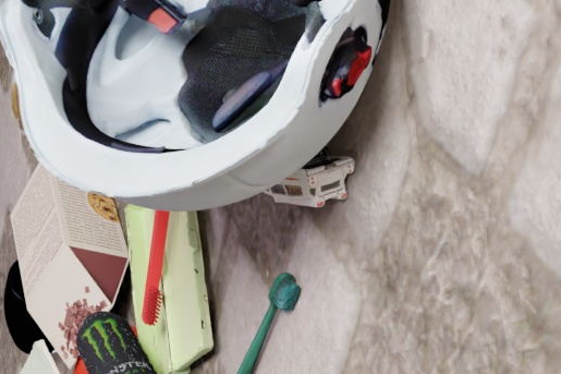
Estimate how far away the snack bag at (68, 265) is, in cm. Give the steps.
Endpoints: (65, 184), (67, 365)
Physical size ≈ 18.2 cm
Size in the image = √((67 - 65)² + (365 - 184)²) = 181 px
Focal length ≈ 1000 px
Distance from the camera = focal length × physical size / size in the image = 1000 × 18.2 / 181 = 100.6 cm
